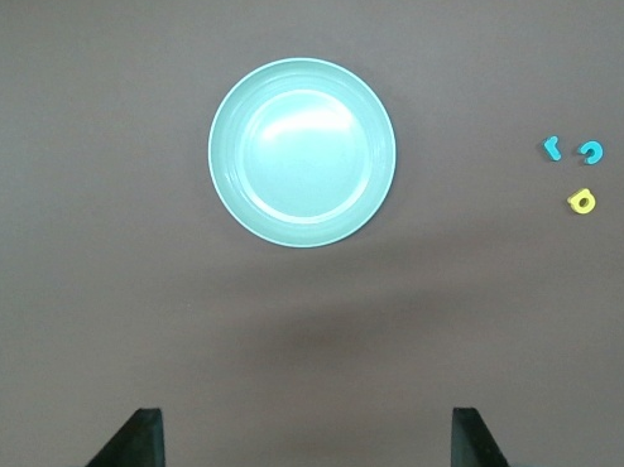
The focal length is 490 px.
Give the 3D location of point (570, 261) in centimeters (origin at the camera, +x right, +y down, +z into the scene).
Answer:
(29.7, 3.3, 54.5)

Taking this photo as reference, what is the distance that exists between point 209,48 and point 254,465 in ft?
1.607

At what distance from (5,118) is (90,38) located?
129 mm

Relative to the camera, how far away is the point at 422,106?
526 mm

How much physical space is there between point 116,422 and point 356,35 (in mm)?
530

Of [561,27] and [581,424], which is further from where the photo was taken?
[581,424]

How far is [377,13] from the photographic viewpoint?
0.514 m

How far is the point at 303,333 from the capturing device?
574 millimetres

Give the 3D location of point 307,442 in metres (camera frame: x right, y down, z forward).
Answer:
(-0.005, 0.254, 0.595)

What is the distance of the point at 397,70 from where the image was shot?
1.712 ft

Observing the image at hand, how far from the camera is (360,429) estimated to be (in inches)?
23.17

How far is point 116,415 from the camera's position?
60.1 cm

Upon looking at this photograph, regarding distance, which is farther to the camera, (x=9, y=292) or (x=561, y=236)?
(x=9, y=292)

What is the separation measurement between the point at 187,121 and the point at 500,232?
1.214ft

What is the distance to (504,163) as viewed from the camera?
0.531 metres

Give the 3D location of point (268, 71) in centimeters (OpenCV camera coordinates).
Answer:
(-4.5, -16.9, 51.1)

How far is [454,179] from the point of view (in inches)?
21.14

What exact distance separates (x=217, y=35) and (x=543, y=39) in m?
0.349

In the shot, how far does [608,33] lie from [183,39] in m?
0.455

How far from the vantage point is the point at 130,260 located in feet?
1.870
